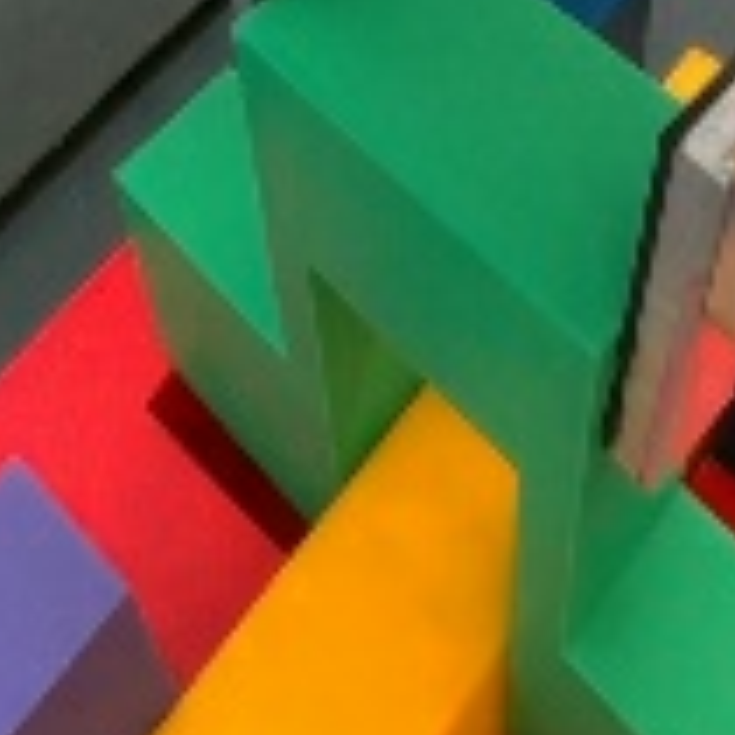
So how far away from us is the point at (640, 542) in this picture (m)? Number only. 0.176
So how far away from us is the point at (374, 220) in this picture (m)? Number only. 0.147
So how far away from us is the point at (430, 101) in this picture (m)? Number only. 0.143
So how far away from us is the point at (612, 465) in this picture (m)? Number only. 0.147
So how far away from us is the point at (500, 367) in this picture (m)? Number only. 0.141
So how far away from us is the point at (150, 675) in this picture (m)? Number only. 0.172
